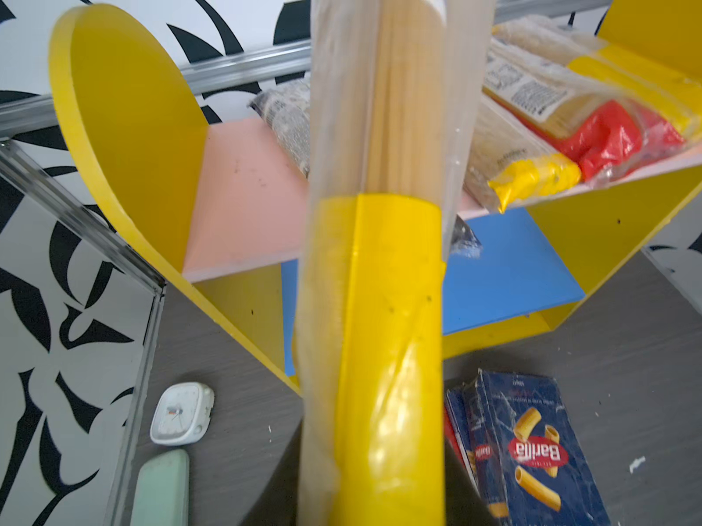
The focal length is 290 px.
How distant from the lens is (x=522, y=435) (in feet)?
1.376

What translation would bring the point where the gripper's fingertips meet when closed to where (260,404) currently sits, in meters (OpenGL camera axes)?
(-0.172, -0.202, -0.480)

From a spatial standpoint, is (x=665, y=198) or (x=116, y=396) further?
(x=116, y=396)

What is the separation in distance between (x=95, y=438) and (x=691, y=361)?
109.5 centimetres

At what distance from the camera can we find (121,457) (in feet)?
1.995

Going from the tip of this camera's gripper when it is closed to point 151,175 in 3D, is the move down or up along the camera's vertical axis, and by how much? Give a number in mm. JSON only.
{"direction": "up", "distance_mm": 107}

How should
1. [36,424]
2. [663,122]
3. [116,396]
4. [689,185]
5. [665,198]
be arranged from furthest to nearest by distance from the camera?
[116,396]
[36,424]
[665,198]
[689,185]
[663,122]

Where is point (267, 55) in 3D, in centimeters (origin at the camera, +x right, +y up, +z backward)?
(-12.6, 29.9, -44.7)

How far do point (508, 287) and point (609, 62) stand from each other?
307 millimetres

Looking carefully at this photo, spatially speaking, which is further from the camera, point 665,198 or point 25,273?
point 25,273

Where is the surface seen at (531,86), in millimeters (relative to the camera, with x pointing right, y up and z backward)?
(169, 155, -261)

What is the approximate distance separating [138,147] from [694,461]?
804mm

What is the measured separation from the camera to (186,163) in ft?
0.907

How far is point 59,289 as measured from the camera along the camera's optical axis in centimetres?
56.0

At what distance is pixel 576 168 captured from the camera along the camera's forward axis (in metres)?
0.215

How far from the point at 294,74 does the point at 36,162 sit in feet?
1.492

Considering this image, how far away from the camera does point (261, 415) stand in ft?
1.856

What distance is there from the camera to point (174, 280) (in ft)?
0.793

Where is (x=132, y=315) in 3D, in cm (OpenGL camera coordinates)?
(-50.3, -11.3, -71.4)

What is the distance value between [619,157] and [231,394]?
0.659 metres

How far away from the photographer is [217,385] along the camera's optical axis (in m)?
0.606

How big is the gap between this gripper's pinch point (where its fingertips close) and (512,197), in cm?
18.5

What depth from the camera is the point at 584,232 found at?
0.432 metres

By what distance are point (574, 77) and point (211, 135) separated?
37.0 centimetres

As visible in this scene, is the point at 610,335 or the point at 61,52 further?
the point at 610,335

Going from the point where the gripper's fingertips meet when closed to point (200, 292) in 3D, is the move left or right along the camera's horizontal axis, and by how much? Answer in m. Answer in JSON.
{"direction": "left", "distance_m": 0.133}

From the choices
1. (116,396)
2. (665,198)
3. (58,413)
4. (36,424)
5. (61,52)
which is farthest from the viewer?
(116,396)
